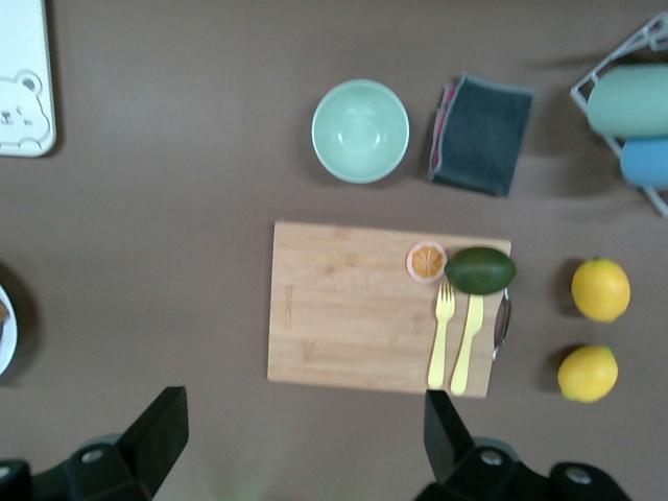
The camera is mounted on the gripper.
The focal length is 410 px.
**Would you say the avocado at (478, 270) is less than 40 in from the gripper's fingertips? Return JSON.**
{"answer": true}

**In gripper-forward terms, how far away is the pale green bowl at (360, 133) from the tips? Use inches. Return JSON.**
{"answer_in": 15.4}

**Camera distance of the cutting board at (353, 323)? Use inches. Return JSON.**
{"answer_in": 22.9}

**How far must the fingertips go to be at the orange slice at (425, 261)? Use inches. Return JSON.**
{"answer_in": 16.5}

**Find the left/right offset of the cutting board at (353, 323) relative to the tips of the gripper. Use inches. Return JSON. Use signs: + is right.**
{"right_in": 1.5}

